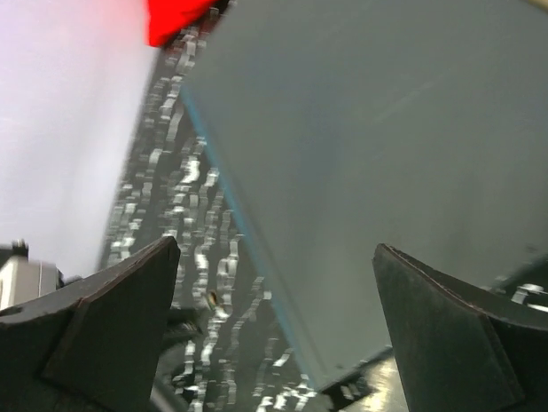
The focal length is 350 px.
Of the two, the point at (238,166) and the point at (198,202), the one nearest the camera is the point at (238,166).
From the viewpoint of this photo, the point at (248,120) is 0.388m away.
For the point at (297,381) versus the point at (52,280), the deeper object is the point at (297,381).
Looking through the camera, the point at (485,307) is about 0.079m away.
The scene depth at the point at (34,364) is 0.063m.
Straight-line distance, the point at (238,166) to the point at (248,120): 0.053m.
The distance from the point at (198,202) to the point at (34,364) is 0.441m.
A string stretched from the point at (485,307) to the point at (52,280) would measure 0.225m.
